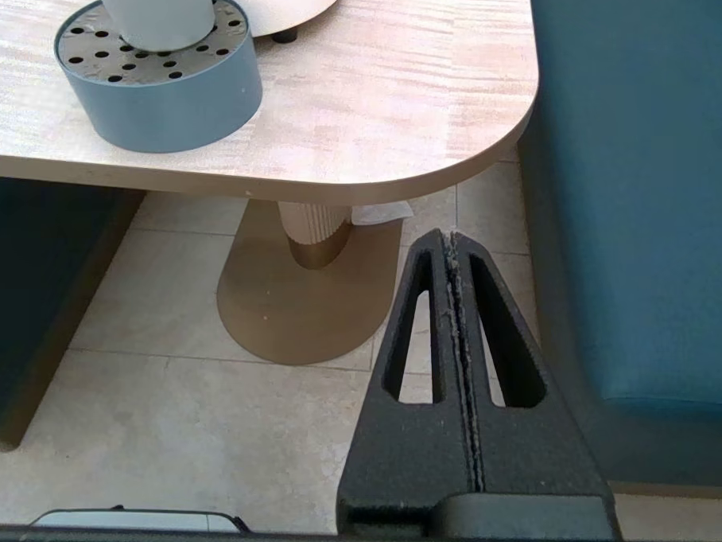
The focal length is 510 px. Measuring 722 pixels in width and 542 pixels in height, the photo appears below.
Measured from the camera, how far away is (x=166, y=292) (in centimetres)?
114.5

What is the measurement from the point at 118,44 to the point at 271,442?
2.512ft

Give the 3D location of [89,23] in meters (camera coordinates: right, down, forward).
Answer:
(-0.177, -0.162, 0.345)

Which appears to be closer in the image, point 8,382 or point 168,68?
point 168,68

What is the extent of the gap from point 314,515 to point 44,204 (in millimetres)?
716

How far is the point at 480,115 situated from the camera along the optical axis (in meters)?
0.36

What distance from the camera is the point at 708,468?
0.69 m

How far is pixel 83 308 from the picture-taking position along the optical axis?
3.622ft

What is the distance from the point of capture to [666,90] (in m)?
0.85

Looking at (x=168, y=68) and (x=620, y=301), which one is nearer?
(x=168, y=68)

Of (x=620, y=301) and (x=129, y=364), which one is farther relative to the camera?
(x=129, y=364)

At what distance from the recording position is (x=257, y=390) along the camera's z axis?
1.00 m

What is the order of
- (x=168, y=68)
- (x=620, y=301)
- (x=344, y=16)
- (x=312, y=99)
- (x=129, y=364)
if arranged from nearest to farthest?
(x=168, y=68), (x=312, y=99), (x=344, y=16), (x=620, y=301), (x=129, y=364)

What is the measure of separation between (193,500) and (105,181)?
72.7cm

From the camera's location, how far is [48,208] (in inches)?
37.20

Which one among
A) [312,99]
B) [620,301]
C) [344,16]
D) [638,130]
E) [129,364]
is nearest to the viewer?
[312,99]

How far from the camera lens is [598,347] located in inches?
23.34

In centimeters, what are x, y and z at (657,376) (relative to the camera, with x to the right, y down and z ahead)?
(33.5, 11.9, 55.0)

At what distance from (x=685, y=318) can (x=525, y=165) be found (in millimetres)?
531

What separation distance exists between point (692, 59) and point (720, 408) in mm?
689

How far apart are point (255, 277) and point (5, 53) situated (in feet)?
2.50

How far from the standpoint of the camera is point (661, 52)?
0.92 metres

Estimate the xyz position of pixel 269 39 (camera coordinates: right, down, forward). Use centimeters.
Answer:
(-7.3, -18.7, 41.8)
